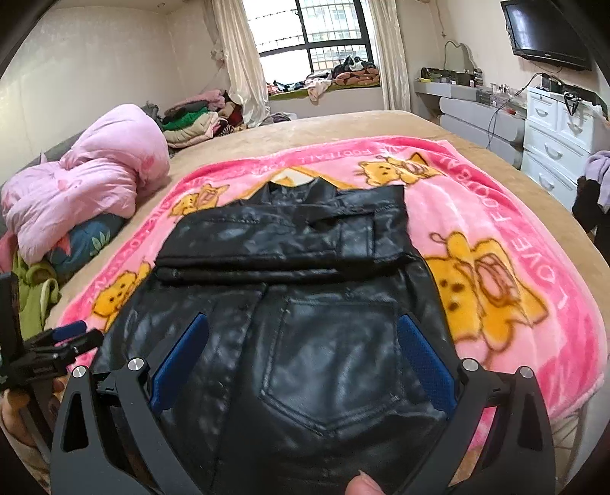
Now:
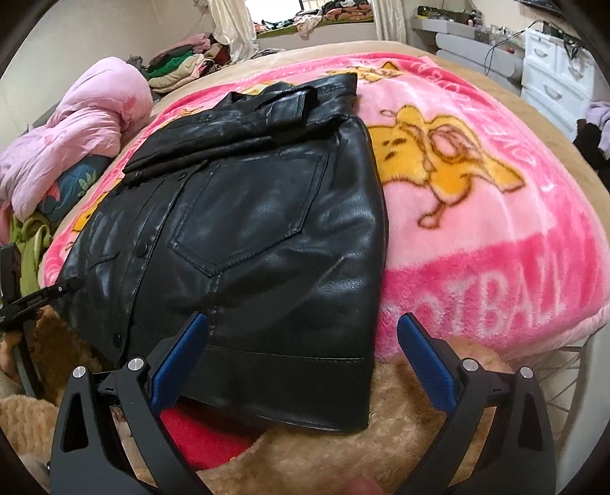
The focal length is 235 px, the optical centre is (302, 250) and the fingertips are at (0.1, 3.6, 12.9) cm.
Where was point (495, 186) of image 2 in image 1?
[528, 326]
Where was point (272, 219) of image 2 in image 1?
[371, 383]
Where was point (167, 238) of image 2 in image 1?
[254, 387]
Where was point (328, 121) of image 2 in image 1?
[395, 260]
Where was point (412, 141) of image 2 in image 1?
[468, 286]
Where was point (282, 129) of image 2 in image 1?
[350, 264]
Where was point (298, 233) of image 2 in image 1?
[400, 400]
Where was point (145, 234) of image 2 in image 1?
[219, 373]
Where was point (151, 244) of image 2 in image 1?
[228, 385]
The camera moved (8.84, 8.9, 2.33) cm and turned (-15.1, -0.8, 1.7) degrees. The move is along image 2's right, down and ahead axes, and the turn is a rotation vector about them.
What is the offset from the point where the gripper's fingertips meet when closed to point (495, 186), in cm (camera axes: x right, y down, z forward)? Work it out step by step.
Same point in image 1: (528, 326)
Lens distortion: too large to triangulate
Depth by eye ≈ 14.5 cm
Right of the camera ≈ 16.5 cm
Down from the camera ≈ -5.5 cm
Offset = (right, down, depth) - fingertips = (16.5, -5.5, 14.5) - (0.1, 3.6, 12.9) = (16.4, -9.1, 1.6) cm
Would closing now pinch that exact spot? no
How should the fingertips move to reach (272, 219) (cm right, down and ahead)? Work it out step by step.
Same point in image 1: (371, 383)
Lens distortion: too large to triangulate
Depth by eye ≈ 17.3 cm
Right of the camera = (x - centre x) * depth / focal length = (272 - 302) * 17.3 / 235 = -2.2 cm
Down from the camera = (y - centre y) * depth / focal length = (219 - 250) * 17.3 / 235 = -2.3 cm
Offset = (right, down, depth) - fingertips = (-2.2, -2.3, 17.3) - (0.1, 3.6, 12.9) = (-2.3, -5.9, 4.4) cm
Would closing now pinch that exact spot? no
